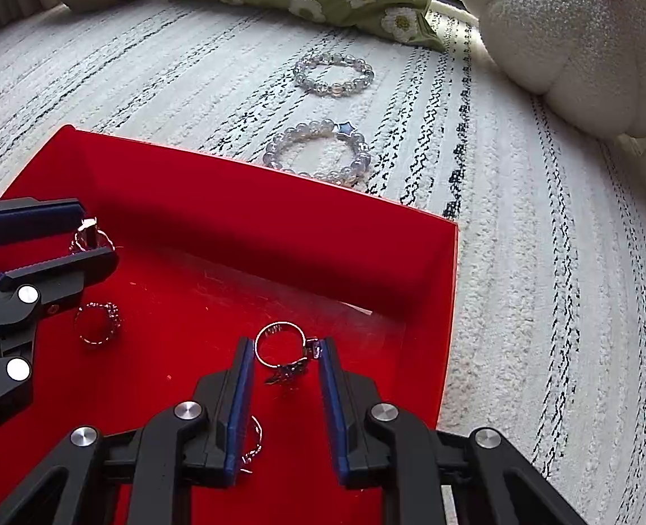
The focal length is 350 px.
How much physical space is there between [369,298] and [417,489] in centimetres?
12.0

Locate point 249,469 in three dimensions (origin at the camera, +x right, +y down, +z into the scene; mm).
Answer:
(-29, 88, 126)

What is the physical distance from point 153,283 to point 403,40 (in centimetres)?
36.5

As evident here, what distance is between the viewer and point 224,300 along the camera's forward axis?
16.4 cm

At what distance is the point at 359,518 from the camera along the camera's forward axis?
119 millimetres

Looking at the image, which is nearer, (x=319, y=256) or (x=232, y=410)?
(x=232, y=410)

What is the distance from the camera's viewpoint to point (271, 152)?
0.212 m

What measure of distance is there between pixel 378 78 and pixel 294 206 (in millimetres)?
209

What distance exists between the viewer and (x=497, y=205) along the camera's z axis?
0.731 feet

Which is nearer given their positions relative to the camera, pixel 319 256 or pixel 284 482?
pixel 284 482

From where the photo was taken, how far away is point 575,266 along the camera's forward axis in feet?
0.677

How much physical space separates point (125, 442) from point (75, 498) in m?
0.024

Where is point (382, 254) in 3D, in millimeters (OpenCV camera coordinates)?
(27, -3, 159)

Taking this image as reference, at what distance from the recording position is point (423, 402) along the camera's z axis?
0.111 meters

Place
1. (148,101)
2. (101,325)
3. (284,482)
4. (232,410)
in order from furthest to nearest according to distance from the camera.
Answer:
(148,101) > (101,325) > (284,482) > (232,410)

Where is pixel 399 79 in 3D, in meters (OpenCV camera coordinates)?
(0.077, -0.172, 0.293)

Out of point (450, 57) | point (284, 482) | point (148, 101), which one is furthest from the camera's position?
point (450, 57)

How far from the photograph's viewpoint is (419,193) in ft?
0.713

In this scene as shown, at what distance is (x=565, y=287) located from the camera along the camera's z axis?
0.643ft

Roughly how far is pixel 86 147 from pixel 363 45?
301 mm

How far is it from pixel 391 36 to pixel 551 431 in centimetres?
40.0

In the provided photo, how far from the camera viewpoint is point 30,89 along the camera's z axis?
0.843 feet
